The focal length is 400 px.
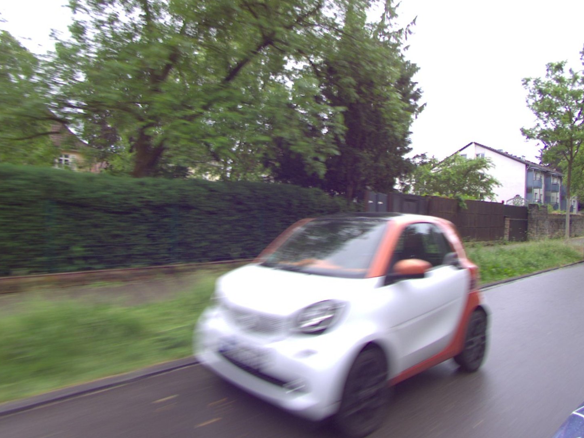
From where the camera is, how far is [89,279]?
7464 millimetres

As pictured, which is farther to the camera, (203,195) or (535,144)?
(535,144)

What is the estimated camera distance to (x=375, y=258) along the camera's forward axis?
4.43 m

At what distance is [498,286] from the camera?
918 centimetres

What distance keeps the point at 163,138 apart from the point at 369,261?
6.99 metres

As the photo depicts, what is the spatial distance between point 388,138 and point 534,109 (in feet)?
32.7

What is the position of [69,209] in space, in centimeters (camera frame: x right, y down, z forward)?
(-418, -17, 727)

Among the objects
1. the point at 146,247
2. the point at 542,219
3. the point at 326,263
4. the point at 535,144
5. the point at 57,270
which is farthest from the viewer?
the point at 542,219

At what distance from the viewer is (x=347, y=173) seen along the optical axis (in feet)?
48.9

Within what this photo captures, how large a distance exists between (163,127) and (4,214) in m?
3.80

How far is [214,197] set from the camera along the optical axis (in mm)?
9466

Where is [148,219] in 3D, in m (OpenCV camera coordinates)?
(-3.09, 0.01, 8.44)

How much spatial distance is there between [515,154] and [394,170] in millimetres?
54571

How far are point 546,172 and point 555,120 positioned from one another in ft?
166

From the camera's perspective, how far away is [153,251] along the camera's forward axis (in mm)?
8428

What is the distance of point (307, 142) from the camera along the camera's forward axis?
34.7ft

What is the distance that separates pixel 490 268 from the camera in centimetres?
1079

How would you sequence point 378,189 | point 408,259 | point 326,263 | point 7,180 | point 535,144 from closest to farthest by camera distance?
1. point 408,259
2. point 326,263
3. point 7,180
4. point 378,189
5. point 535,144

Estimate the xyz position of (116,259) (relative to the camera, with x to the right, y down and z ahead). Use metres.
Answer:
(-3.56, 0.79, 7.89)

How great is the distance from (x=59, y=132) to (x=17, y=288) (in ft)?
19.9

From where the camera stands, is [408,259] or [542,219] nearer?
[408,259]

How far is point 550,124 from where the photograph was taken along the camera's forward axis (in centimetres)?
1831

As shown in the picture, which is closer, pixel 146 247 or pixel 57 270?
pixel 57 270
